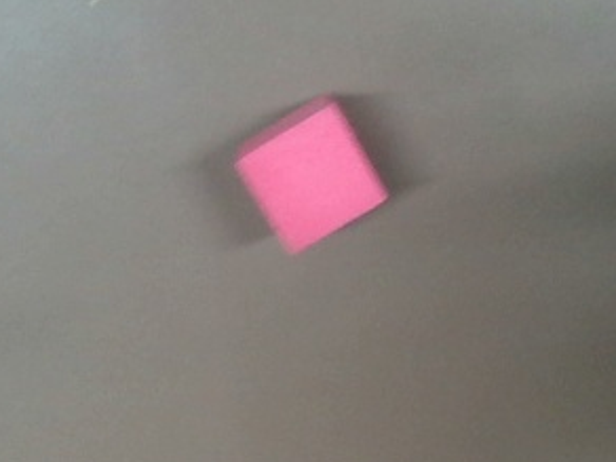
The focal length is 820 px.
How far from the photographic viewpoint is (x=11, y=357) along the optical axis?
20.14 inches

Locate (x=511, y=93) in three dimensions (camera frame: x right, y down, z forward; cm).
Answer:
(12.0, -8.0, 48.3)

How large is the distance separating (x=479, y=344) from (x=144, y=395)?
217mm

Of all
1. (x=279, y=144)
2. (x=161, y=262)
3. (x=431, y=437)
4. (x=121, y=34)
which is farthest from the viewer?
(x=431, y=437)

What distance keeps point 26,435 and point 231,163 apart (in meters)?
0.22

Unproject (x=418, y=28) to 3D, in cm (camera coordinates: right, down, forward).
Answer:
(6.4, -11.6, 47.2)

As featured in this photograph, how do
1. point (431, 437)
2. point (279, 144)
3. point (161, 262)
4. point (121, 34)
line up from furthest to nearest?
1. point (431, 437)
2. point (161, 262)
3. point (121, 34)
4. point (279, 144)

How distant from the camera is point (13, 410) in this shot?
0.52 meters

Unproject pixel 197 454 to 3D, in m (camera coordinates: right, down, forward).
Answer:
(-0.073, 0.147, 0.533)

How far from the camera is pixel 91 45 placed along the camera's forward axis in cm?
46.8

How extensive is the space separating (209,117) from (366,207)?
11.2cm

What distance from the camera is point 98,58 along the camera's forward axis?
0.47 metres

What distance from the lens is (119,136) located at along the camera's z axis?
48.1 centimetres

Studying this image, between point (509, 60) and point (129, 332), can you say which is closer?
point (509, 60)

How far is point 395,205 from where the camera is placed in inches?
19.55

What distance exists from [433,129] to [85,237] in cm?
21.8

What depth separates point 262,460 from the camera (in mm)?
535

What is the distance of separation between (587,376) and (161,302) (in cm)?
27.9

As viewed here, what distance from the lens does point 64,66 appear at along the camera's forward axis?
470mm

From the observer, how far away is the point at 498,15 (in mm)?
472

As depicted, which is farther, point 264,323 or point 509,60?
point 264,323

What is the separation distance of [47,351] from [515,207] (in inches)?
11.97

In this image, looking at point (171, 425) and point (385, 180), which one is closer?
point (385, 180)
